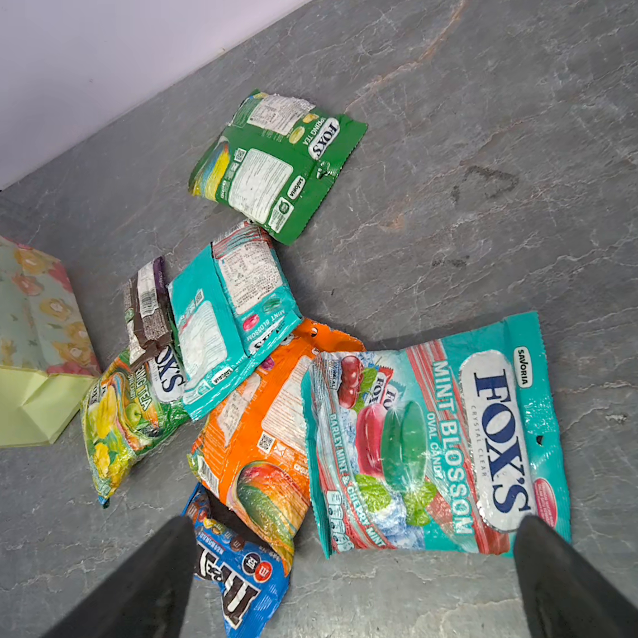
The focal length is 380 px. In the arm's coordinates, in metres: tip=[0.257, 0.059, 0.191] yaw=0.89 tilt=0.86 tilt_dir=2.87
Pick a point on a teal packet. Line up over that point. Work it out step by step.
Teal packet: pixel (435, 457)
Where the gripper would land: (456, 486)
Gap right in the image ~ -0.011 m
Gap up in the image ~ 0.015 m
Image right, in the arm's axes = (cos(yaw), sin(yaw)) = (cos(0.89), sin(0.89)) = (0.629, 0.777)
Image up, in the arm's axes = (-sin(yaw), cos(yaw)) = (-0.777, 0.629)
Move = gap right * image right + gap up * image up = -0.011 * (0.629, 0.777) + 0.015 * (-0.777, 0.629) = (-0.019, 0.001) m
Goal = tip + move = (0.257, 0.059) + (-0.019, 0.001) = (0.238, 0.060) m
Distance to move = sqrt((-0.019)**2 + 0.001**2) = 0.019 m
Lined up before moving (within 0.02 m)? 0.019 < 0.02, so yes
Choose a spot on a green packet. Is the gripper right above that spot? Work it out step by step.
Green packet: pixel (267, 168)
Where the gripper would land: (456, 486)
Gap right in the image ~ -0.151 m
Gap up in the image ~ 0.257 m
Image right, in the arm's axes = (cos(yaw), sin(yaw)) = (cos(0.89), sin(0.89)) = (0.629, 0.777)
Image up, in the arm's axes = (-sin(yaw), cos(yaw)) = (-0.777, 0.629)
Move = gap right * image right + gap up * image up = -0.151 * (0.629, 0.777) + 0.257 * (-0.777, 0.629) = (-0.295, 0.044) m
Goal = tip + move = (0.257, 0.059) + (-0.295, 0.044) = (-0.038, 0.103) m
Distance to move = sqrt((-0.295)**2 + 0.044**2) = 0.298 m
Lined up (within 0.02 m)? 0.298 >= 0.02, so no
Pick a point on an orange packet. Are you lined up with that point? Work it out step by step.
Orange packet: pixel (249, 450)
Where the gripper would land: (456, 486)
Gap right in the image ~ -0.154 m
Gap up in the image ~ 0.020 m
Image right, in the arm's axes = (cos(yaw), sin(yaw)) = (cos(0.89), sin(0.89)) = (0.629, 0.777)
Image up, in the arm's axes = (-sin(yaw), cos(yaw)) = (-0.777, 0.629)
Move = gap right * image right + gap up * image up = -0.154 * (0.629, 0.777) + 0.020 * (-0.777, 0.629) = (-0.112, -0.107) m
Goal = tip + move = (0.257, 0.059) + (-0.112, -0.107) = (0.145, -0.048) m
Distance to move = sqrt((-0.112)**2 + (-0.107)**2) = 0.155 m
Lined up (within 0.02 m)? 0.155 >= 0.02, so no
